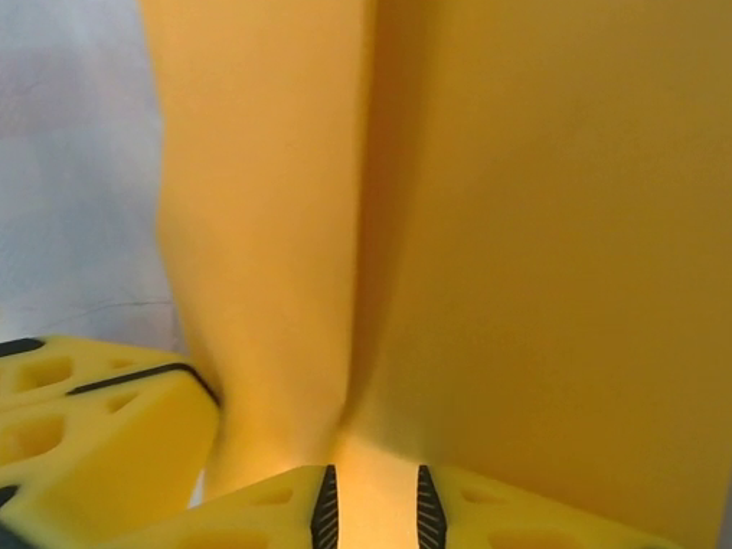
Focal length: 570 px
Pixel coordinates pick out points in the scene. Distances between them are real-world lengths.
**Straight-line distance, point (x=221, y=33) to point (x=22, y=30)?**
Approximately 6.4 centimetres

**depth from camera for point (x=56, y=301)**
Approximately 16.1 centimetres

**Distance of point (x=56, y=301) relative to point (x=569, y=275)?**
Approximately 14.6 centimetres

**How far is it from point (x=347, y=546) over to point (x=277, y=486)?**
Approximately 4.3 centimetres

